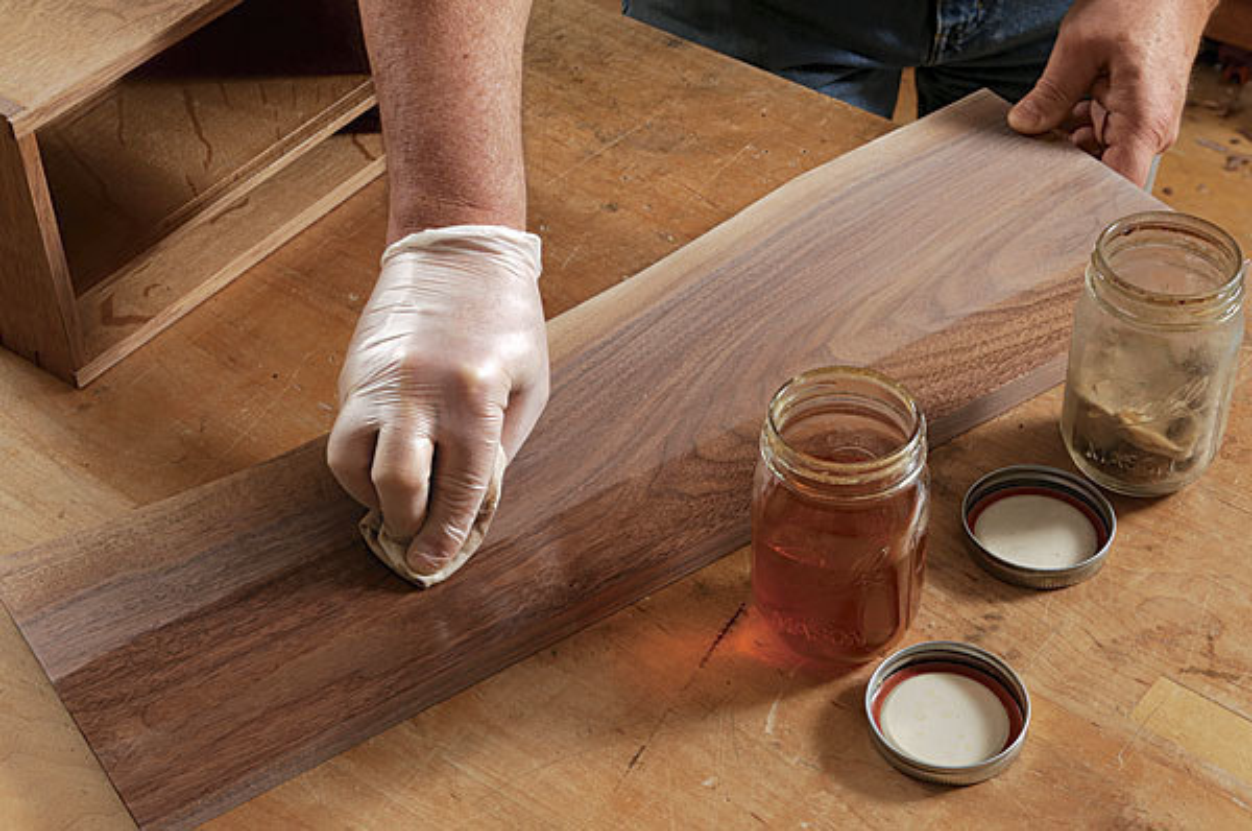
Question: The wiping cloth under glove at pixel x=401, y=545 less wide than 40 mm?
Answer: No

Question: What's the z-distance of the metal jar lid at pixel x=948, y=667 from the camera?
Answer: 916 mm

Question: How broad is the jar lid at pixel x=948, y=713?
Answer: 71 mm

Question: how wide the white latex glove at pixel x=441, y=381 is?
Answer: 92 mm

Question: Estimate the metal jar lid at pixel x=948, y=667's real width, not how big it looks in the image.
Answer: 72 mm

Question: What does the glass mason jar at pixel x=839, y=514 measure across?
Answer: 76 mm

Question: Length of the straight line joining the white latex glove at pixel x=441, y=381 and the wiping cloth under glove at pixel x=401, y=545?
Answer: 80 mm

